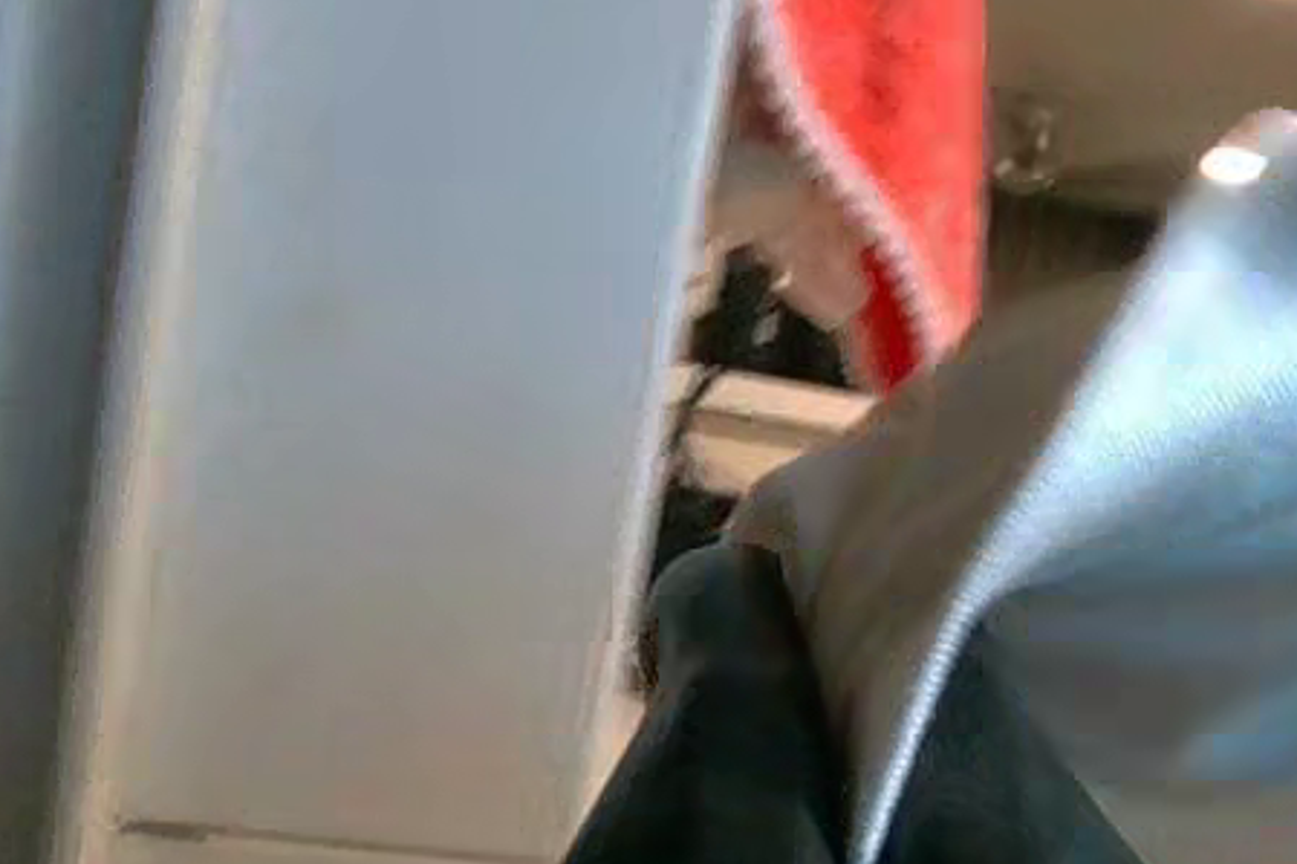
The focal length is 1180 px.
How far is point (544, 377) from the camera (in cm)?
32.9
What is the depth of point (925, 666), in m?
0.07
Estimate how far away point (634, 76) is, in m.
0.33
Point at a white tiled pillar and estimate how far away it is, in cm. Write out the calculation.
Position in the image: (446, 27)
Opposite edges: (109, 463), (635, 536)
Apparent size = sqrt((635 - 109)^2 + (536 - 463)^2) = 531 px
Real size ≈ 14.0 cm
Distance = focal length * real size / apparent size = 1180 * 14.0 / 531 = 31.1 cm
